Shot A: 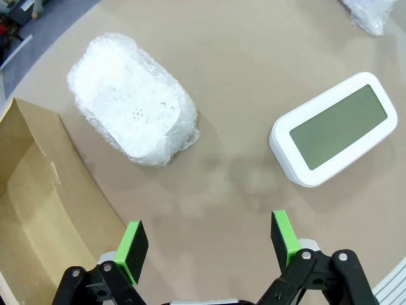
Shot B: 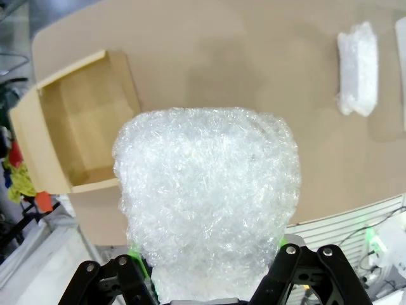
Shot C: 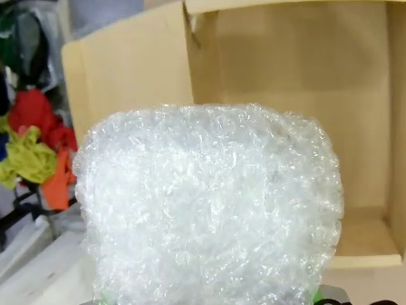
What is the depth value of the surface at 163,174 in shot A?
259mm
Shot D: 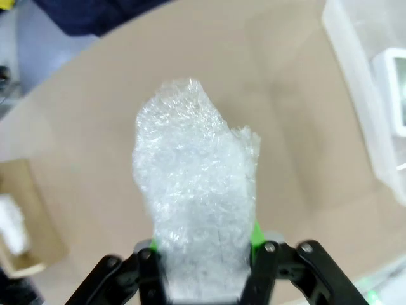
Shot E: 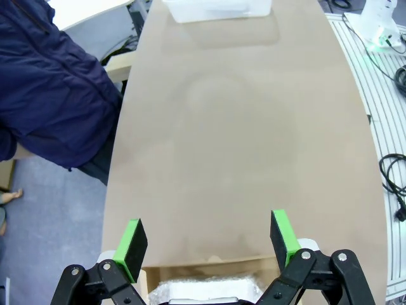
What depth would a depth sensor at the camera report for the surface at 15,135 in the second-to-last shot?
420mm
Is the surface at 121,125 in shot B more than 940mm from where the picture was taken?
no
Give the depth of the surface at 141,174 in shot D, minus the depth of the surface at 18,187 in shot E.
-1632mm
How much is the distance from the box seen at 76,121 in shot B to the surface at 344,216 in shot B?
848mm
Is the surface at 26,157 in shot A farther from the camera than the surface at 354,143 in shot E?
no
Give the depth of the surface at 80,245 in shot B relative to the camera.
1555mm
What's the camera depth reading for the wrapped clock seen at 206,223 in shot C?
98mm
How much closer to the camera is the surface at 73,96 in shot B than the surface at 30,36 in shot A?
1159mm
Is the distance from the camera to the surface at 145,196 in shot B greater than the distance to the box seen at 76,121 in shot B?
no
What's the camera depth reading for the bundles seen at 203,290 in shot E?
312mm
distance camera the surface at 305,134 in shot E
449mm
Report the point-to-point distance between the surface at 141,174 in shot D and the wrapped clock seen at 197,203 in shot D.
31mm
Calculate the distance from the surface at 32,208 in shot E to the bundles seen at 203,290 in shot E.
2054mm
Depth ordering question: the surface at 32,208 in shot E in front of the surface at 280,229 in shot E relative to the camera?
no
